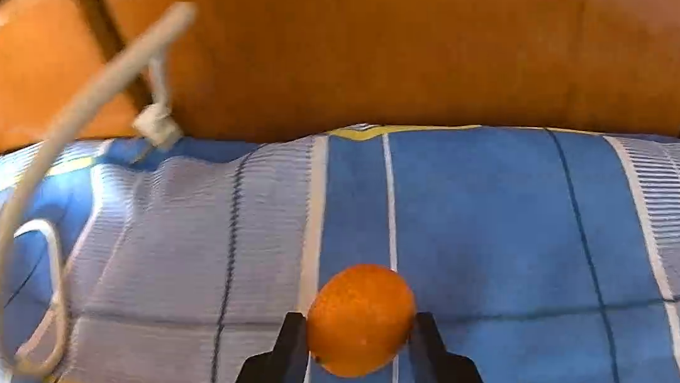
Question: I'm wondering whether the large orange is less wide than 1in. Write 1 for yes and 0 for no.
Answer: 0

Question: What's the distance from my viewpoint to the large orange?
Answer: Approx. 4.5in.

